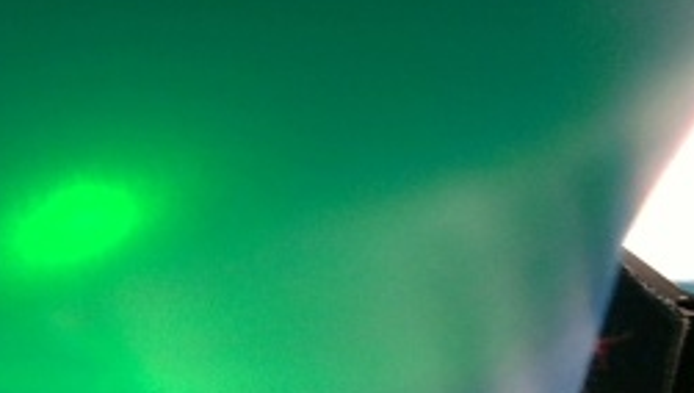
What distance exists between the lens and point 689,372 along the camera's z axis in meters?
0.084

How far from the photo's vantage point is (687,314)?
8.3cm

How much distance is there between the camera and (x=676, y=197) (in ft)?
0.633

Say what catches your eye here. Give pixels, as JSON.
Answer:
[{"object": "bottle", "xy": [153, 184]}]

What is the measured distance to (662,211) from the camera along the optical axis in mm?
190
